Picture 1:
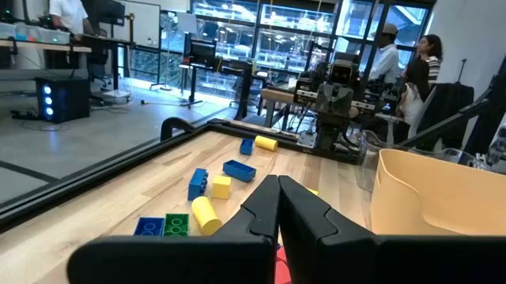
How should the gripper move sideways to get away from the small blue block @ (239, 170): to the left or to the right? right
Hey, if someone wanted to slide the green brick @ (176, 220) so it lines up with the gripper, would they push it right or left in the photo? right
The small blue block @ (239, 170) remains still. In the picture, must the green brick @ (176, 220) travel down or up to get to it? up
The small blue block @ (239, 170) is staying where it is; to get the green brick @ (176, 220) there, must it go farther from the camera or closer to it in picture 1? farther
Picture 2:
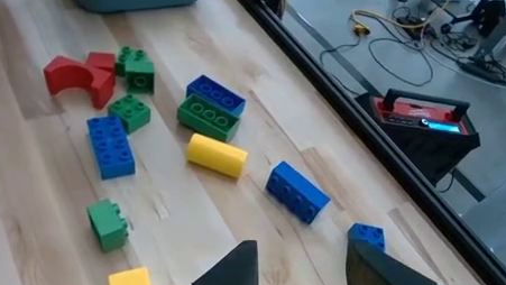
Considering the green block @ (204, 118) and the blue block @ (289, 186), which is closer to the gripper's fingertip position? the blue block
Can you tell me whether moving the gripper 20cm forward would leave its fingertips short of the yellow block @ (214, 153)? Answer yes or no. yes
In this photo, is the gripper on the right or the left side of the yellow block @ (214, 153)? right
